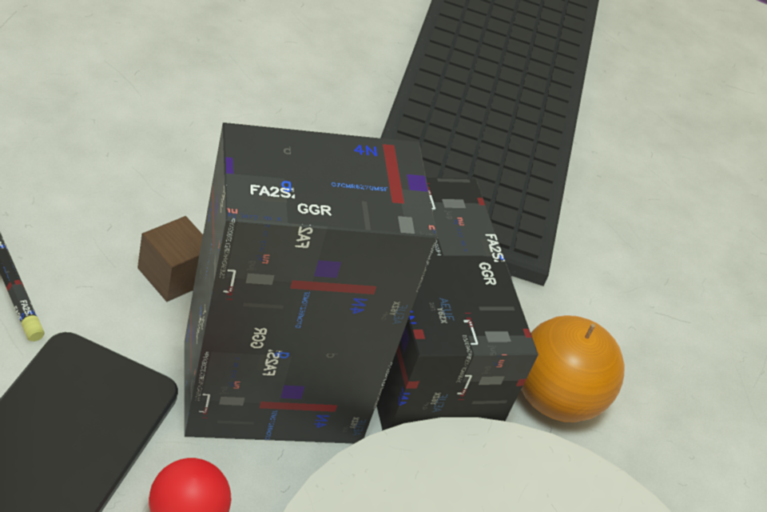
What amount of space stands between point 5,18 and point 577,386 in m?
0.468

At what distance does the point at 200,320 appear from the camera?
0.608 meters

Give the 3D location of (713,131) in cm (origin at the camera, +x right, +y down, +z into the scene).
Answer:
(25.4, -9.5, 94.9)

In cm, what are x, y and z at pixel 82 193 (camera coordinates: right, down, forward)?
(-18.3, -3.8, 75.3)

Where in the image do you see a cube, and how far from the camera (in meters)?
(171, 257), 0.692 meters

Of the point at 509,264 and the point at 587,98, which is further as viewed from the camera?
the point at 587,98

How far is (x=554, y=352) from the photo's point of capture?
2.232 ft

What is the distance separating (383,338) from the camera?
0.605 meters

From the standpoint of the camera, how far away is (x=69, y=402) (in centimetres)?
63.7

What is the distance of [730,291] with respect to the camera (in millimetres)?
825

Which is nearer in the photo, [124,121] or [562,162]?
[124,121]

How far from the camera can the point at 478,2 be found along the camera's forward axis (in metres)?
0.968

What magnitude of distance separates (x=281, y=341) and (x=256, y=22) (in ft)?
1.256

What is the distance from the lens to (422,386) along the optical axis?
64.2cm

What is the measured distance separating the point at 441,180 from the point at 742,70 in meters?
0.414

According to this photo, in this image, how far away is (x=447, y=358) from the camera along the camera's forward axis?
0.628m

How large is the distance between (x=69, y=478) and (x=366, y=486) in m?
0.148

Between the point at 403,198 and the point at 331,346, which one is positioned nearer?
the point at 403,198
